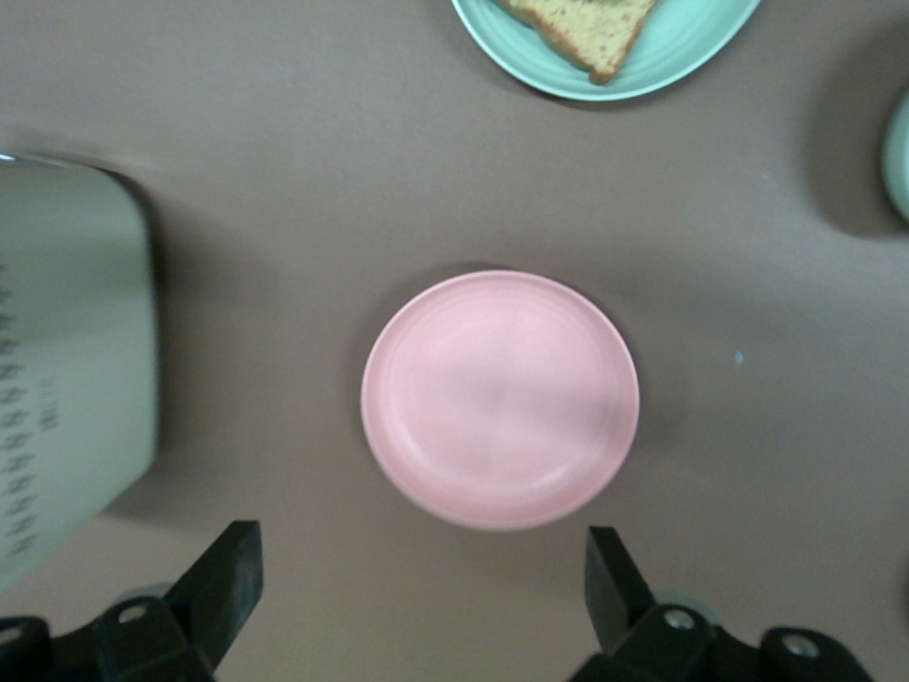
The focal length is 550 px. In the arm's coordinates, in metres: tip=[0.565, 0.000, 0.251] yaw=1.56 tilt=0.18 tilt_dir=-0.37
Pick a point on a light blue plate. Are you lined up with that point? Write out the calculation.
Light blue plate: pixel (686, 31)
Going straight down, the gripper lands at: (466, 345)
Gap right in the image ~ 0.138 m
Gap up in the image ~ 0.200 m
Image right, in the arm's axes = (cos(yaw), sin(yaw)) = (cos(1.56), sin(1.56)) = (0.011, 1.000)
Image up, in the arm's axes = (-sin(yaw), cos(yaw)) = (-1.000, 0.011)
Move = gap right * image right + gap up * image up = 0.138 * (0.011, 1.000) + 0.200 * (-1.000, 0.011) = (-0.198, 0.140) m
Target = tip + move = (0.565, 0.000) + (-0.198, 0.140) = (0.367, 0.140) m
Length of the move = sqrt((-0.198)**2 + 0.140**2) = 0.242 m
Lined up (within 0.02 m)? 0.242 >= 0.02, so no
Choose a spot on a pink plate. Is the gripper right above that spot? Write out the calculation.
Pink plate: pixel (500, 397)
Going straight down, the gripper lands at: (466, 345)
Gap right in the image ~ 0.025 m
Gap up in the image ~ -0.041 m
Image right, in the arm's axes = (cos(yaw), sin(yaw)) = (cos(1.56), sin(1.56)) = (0.011, 1.000)
Image up, in the arm's axes = (-sin(yaw), cos(yaw)) = (-1.000, 0.011)
Move = gap right * image right + gap up * image up = 0.025 * (0.011, 1.000) + (-0.041) * (-1.000, 0.011) = (0.041, 0.025) m
Target = tip + move = (0.565, 0.000) + (0.041, 0.025) = (0.606, 0.025) m
Length of the move = sqrt(0.041**2 + 0.025**2) = 0.048 m
Lined up (within 0.02 m)? 0.048 >= 0.02, so no
